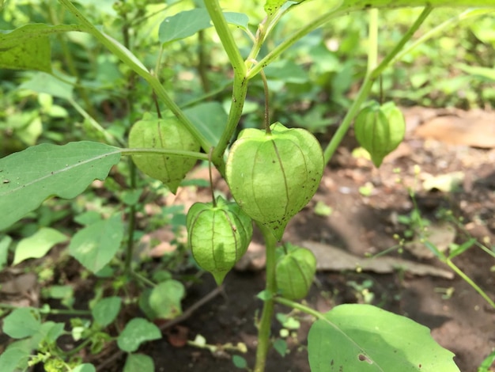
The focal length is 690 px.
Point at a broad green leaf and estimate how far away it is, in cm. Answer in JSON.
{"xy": [194, 24], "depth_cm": 24.0}
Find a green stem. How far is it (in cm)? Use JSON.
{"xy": [370, 84], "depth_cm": 26.4}
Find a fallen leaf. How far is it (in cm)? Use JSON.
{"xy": [368, 263], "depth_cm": 36.0}
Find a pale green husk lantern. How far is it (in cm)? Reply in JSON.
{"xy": [274, 173], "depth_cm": 20.3}
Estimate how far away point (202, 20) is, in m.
0.241
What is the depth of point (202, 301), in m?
0.337
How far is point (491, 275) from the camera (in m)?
0.340
